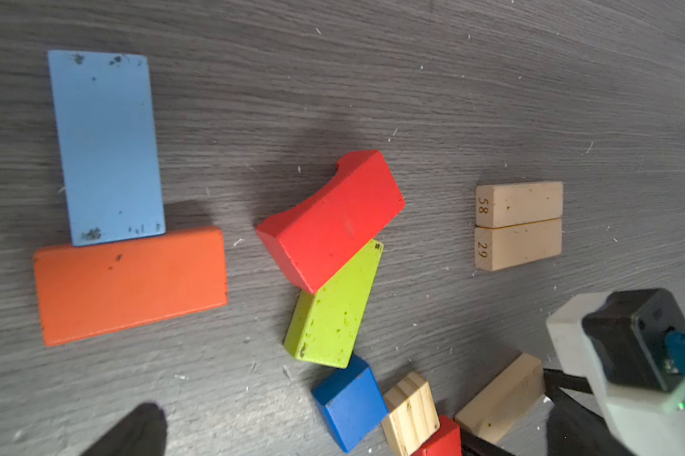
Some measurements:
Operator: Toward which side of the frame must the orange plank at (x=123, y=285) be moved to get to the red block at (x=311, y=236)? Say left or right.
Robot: Right.
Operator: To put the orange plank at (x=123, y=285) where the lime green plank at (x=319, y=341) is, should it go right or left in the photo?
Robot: Right.
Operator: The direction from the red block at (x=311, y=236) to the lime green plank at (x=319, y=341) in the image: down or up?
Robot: Down.
